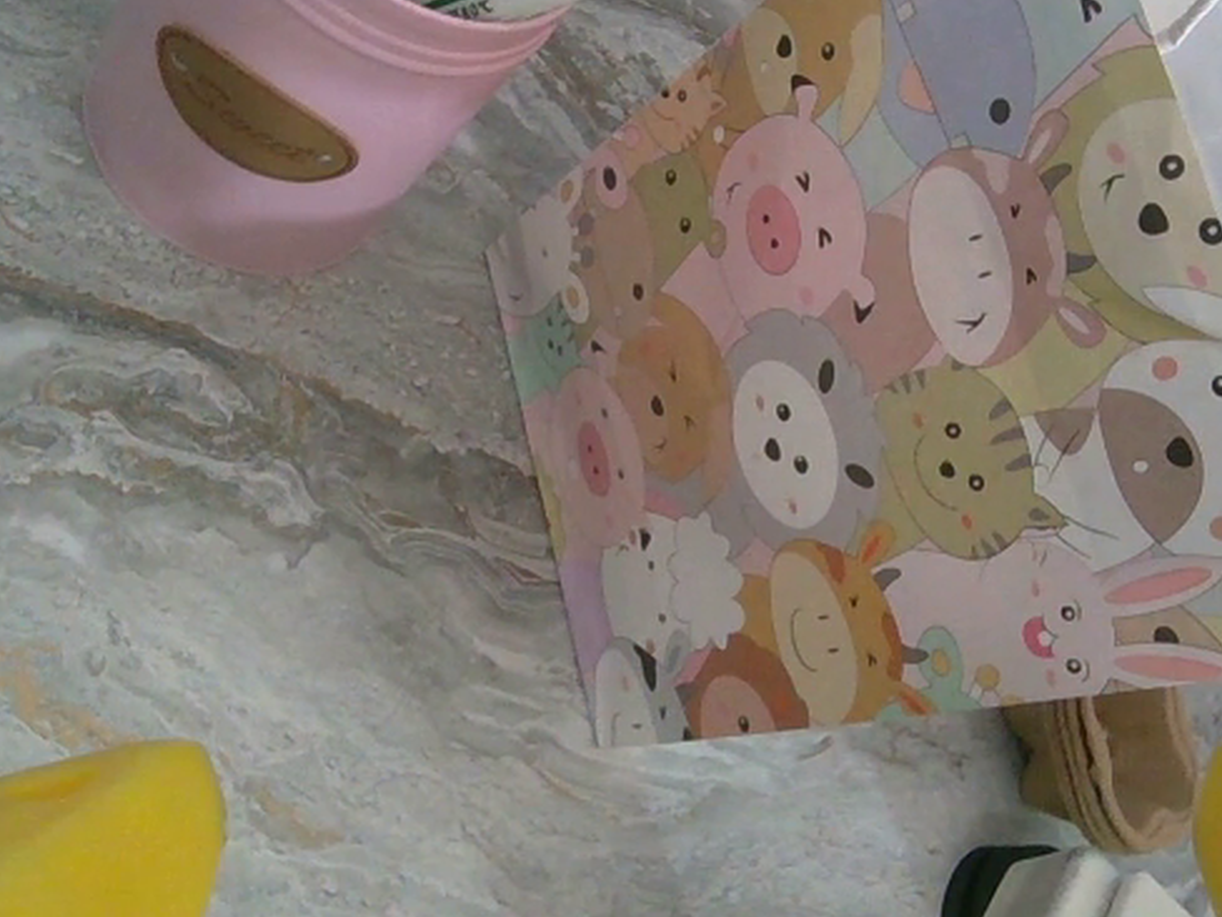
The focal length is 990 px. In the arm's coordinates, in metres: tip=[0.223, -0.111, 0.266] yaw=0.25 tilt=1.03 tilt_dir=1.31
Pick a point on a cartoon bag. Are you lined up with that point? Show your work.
Cartoon bag: at (907, 331)
Where the gripper would land, going straight down: (143, 820)
Gap right in the picture ≈ 0.127 m
Gap up in the picture ≈ 0.121 m
Picture right, in the arm's axes = (cos(yaw), sin(yaw)) = (cos(0.25), sin(0.25)) = (0.969, 0.247)
Picture up, in the arm's axes = (-sin(yaw), cos(yaw)) = (-0.247, 0.969)
Move = gap right × picture right + gap up × picture up = 0.127 × (0.969, 0.247) + 0.121 × (-0.247, 0.969) = (0.093, 0.149) m
New position = tip + move = (0.223, -0.111) + (0.093, 0.149) = (0.316, 0.038) m
Distance to move = √(0.093² + 0.149²) = 0.176 m
Lined up (within 0.02 m)? 0.176 ≥ 0.02, so no
